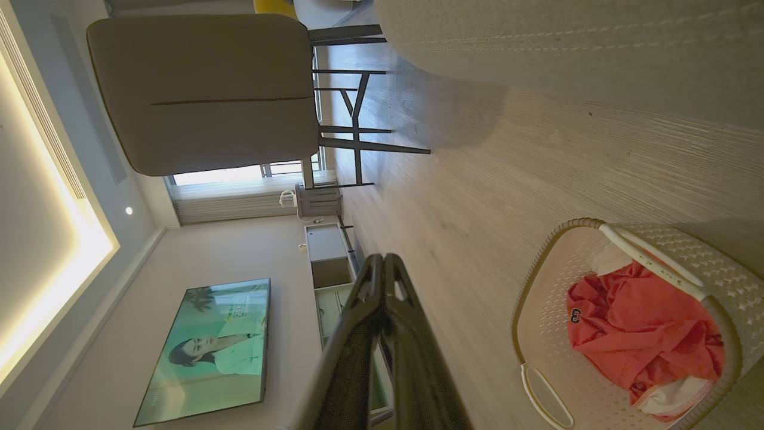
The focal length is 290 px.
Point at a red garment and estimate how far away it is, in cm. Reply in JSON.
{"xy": [643, 330], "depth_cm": 36.0}
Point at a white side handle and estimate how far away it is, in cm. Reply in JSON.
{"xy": [630, 242], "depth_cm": 30.2}
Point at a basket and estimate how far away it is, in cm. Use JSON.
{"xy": [579, 401], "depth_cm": 43.1}
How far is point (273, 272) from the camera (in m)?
2.810
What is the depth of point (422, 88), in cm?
110.6
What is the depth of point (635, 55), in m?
0.136
